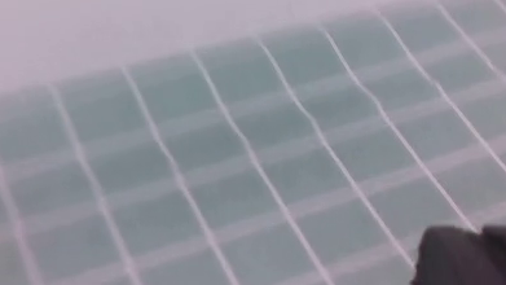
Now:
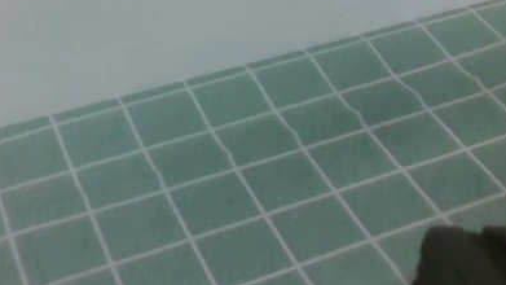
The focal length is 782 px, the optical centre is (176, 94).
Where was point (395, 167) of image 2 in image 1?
[345, 183]
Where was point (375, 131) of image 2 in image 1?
[329, 138]
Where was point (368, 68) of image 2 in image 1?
[324, 60]
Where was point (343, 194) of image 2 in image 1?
[293, 214]
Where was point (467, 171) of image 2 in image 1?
[425, 191]
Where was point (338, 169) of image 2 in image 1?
[288, 182]
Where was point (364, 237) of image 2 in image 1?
[314, 267]
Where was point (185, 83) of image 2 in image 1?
[124, 70]
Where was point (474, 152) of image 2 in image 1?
[431, 169]
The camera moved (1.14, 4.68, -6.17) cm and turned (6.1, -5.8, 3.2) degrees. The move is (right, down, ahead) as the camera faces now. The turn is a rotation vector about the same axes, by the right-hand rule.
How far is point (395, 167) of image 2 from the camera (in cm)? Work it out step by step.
In image 1: (345, 183)
Lens distortion: small
Corrected for the turn = (345, 183) rotated by (-6.1, 5.8, -3.2) degrees = (441, 260)
Parallax in y = 260 - 167 = 93 px
Pixels from centre = 260 - 94 = 166 px
Depth = (focal length * move down - pixels from centre * move ahead) / parallax = (782 * 4.68 - 166 * (-6.17)) / 93 = (3659.76 - (-1024.22)) / 93 = 4683.98 / 93 = 50.4 cm
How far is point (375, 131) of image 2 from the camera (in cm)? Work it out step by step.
In image 1: (329, 138)
Lens distortion: small
Corrected for the turn = (329, 138) rotated by (-6.1, 5.8, -3.2) degrees = (420, 213)
Parallax in y = 213 - 131 = 82 px
Pixels from centre = 213 - 94 = 119 px
Depth = (focal length * move down - pixels from centre * move ahead) / parallax = (782 * 4.68 - 119 * (-6.17)) / 82 = (3659.76 - (-734.23)) / 82 = 4393.99 / 82 = 53.6 cm
